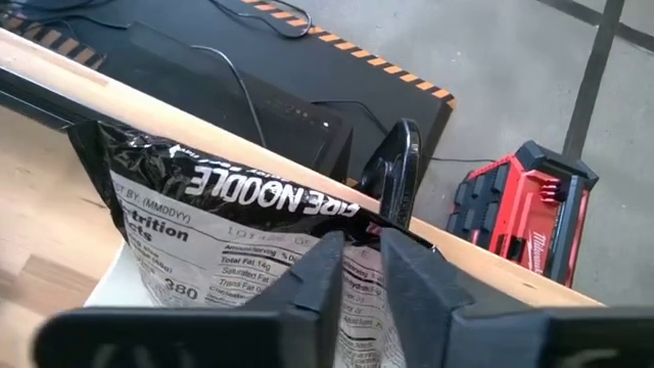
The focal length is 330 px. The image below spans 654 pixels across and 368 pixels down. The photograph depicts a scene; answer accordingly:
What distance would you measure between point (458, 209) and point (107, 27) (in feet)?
4.422

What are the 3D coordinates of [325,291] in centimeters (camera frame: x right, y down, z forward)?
(-0.2, 2.1, 6.6)

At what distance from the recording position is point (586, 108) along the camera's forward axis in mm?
1289

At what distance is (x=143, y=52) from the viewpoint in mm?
599

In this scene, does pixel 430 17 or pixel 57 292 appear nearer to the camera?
pixel 57 292

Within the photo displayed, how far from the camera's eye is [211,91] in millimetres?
595

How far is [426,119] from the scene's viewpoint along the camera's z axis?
1187mm

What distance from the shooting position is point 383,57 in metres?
1.241

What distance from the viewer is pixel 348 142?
62.1cm

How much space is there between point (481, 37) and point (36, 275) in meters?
1.497

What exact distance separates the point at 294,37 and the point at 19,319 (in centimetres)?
120.1

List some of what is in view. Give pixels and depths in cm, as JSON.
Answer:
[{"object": "dark packet", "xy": [235, 245], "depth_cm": 11.6}]

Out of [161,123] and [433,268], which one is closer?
[433,268]

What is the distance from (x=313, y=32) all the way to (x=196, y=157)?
1247 millimetres

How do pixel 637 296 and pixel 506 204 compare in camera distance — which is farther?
pixel 637 296

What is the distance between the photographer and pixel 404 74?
4.011ft

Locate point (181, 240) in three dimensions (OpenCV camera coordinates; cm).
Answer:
(-5.3, 1.9, 11.5)

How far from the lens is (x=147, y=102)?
21.0cm
